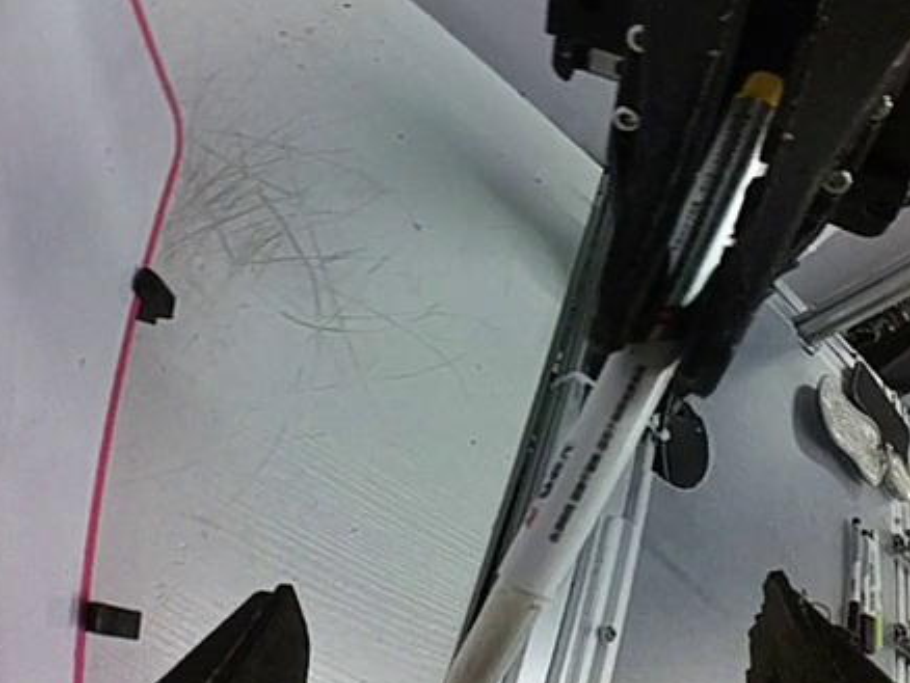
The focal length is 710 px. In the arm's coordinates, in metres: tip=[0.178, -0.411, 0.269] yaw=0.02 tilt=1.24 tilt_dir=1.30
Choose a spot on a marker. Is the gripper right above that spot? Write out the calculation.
Marker: at (589, 461)
Where the gripper would land: (158, 674)
Offset right in the picture ≈ 0.000 m
Offset up in the picture ≈ 0.023 m
Picture right, in the arm's axes = (cos(yaw), sin(yaw)) = (cos(0.02), sin(0.02)) = (1.000, 0.020)
Picture up, in the arm's axes = (-sin(yaw), cos(yaw)) = (-0.020, 1.000)
Move = offset right × picture right + offset up × picture up = 0.000 × (1.000, 0.020) + 0.023 × (-0.020, 1.000) = (0.000, 0.023) m
New position = tip + move = (0.178, -0.411) + (0.000, 0.023) = (0.178, -0.388) m
Length of the move = √(0.000² + 0.023²) = 0.023 m
Lined up (within 0.02 m)? 0.023 ≥ 0.02, so no
